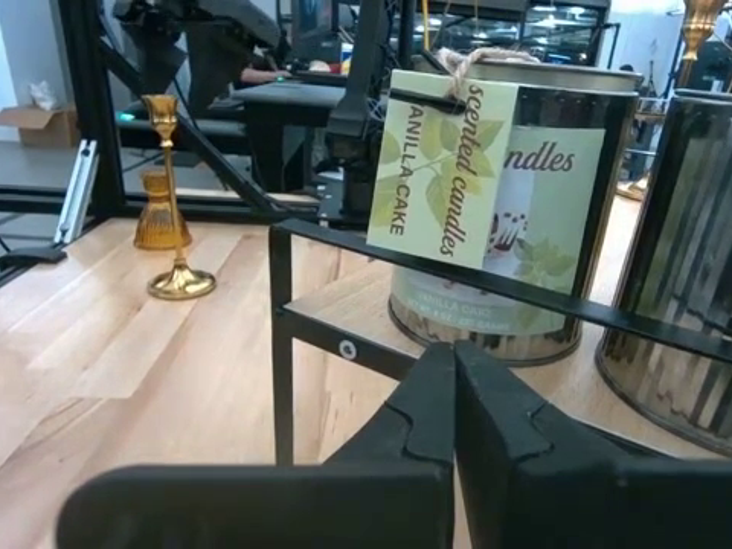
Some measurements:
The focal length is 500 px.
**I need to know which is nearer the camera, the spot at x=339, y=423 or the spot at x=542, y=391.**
the spot at x=542, y=391

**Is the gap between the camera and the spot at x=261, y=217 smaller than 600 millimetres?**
no

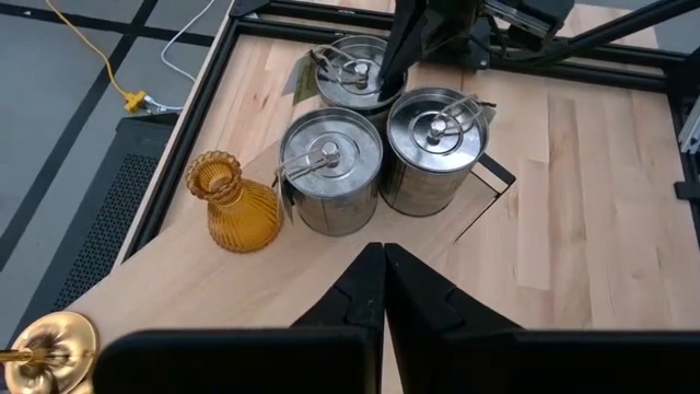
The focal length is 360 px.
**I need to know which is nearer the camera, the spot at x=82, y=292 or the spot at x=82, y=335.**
the spot at x=82, y=335

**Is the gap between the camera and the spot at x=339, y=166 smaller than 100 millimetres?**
no

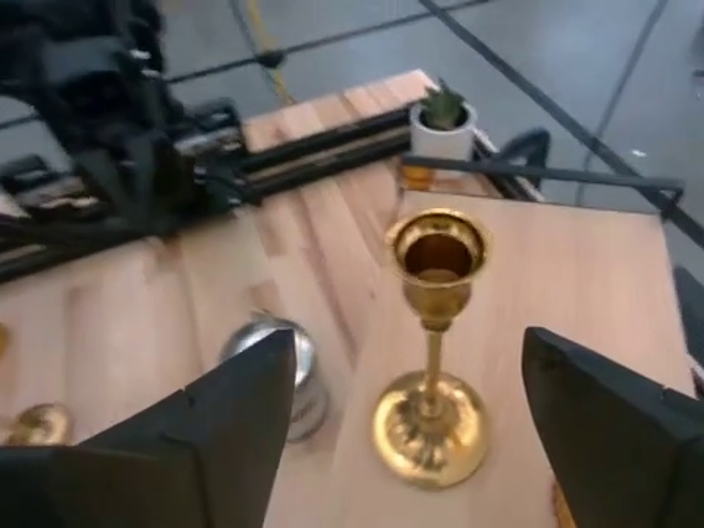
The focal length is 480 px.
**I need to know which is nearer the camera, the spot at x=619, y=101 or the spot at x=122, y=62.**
the spot at x=122, y=62

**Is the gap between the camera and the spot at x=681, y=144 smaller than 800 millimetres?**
no

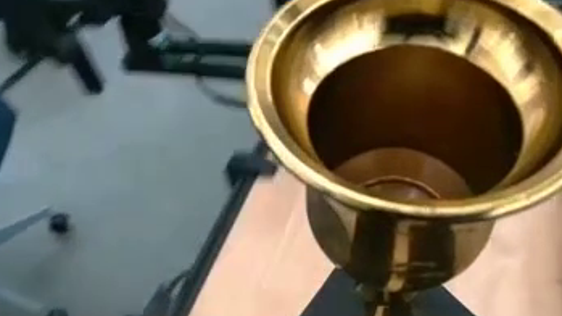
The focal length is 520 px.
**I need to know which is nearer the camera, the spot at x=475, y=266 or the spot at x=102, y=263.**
the spot at x=475, y=266

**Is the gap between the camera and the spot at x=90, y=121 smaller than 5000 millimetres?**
yes

